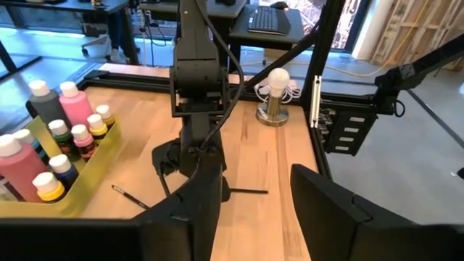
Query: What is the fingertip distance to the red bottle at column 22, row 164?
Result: 42.3 cm
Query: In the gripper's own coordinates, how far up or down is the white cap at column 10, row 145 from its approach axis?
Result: Down by 8.2 cm
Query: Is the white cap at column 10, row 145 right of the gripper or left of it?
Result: Left
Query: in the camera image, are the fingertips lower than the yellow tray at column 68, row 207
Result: No
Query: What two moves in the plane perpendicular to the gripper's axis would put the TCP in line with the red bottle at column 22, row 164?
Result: Left by 34.0 cm, down by 11.3 cm
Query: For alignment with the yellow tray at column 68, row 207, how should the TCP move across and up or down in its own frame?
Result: Left by 29.8 cm, down by 20.4 cm
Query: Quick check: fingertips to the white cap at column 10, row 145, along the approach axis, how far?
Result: 22.6 cm
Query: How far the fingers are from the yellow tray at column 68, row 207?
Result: 43.2 cm
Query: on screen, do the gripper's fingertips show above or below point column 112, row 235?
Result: Above
